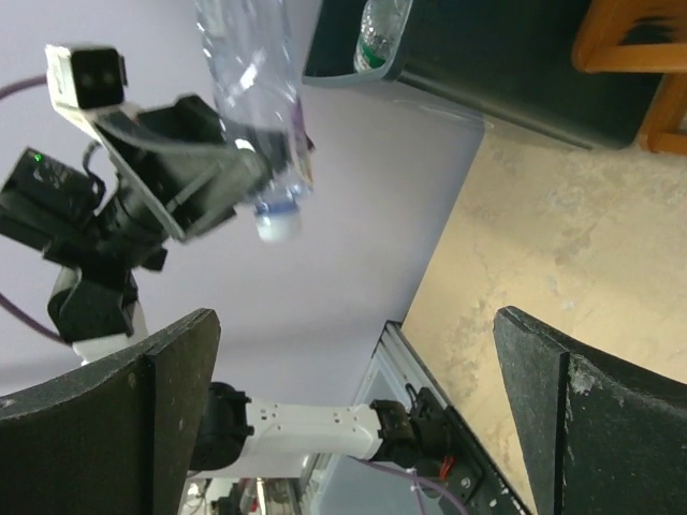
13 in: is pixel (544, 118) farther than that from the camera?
yes
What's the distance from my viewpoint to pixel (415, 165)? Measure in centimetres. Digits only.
83.6
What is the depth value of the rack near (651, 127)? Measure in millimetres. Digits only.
488
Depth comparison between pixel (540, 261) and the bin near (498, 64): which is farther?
pixel (540, 261)
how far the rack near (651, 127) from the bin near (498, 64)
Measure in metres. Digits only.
0.202
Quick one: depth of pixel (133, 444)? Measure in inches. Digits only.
3.7
